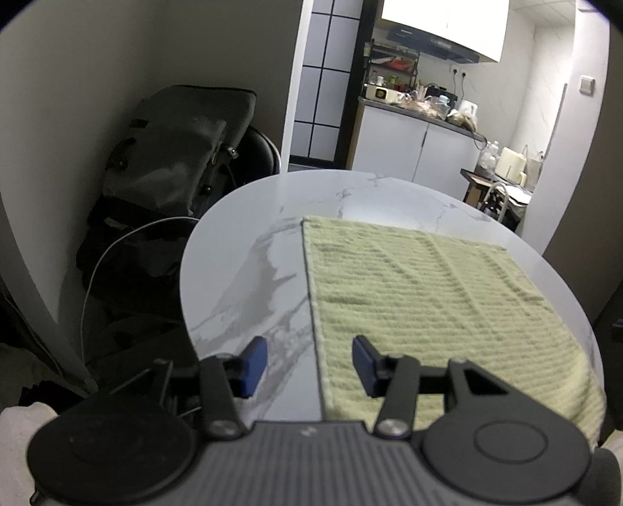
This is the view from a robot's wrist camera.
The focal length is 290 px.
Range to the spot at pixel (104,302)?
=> approx. 56.4 centimeters
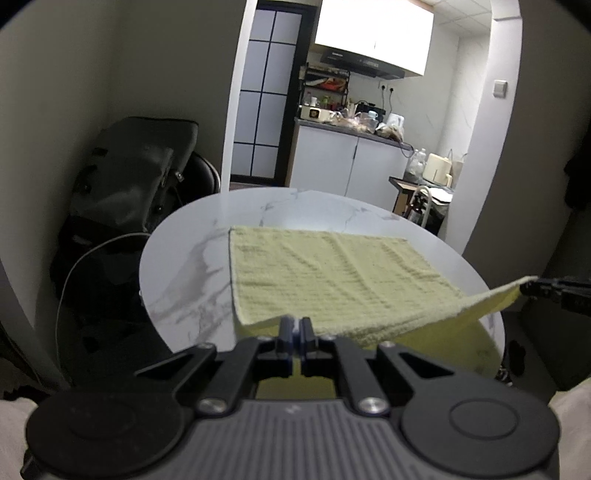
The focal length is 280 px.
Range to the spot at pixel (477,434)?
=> approx. 3.9 centimeters
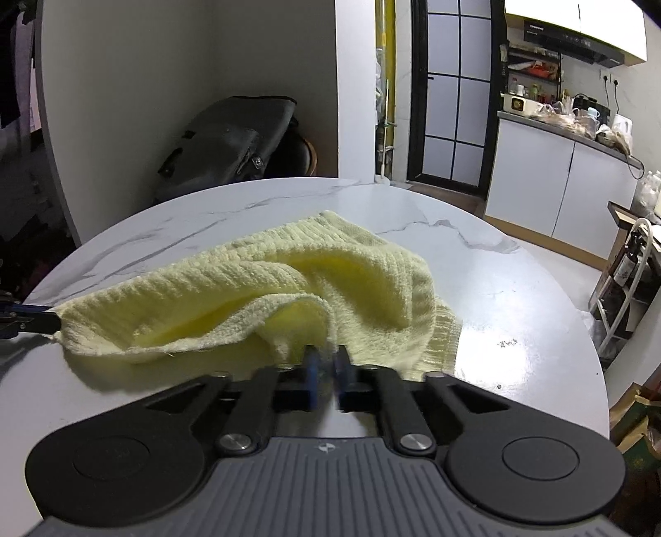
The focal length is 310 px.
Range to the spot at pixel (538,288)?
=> approx. 23.4 centimeters
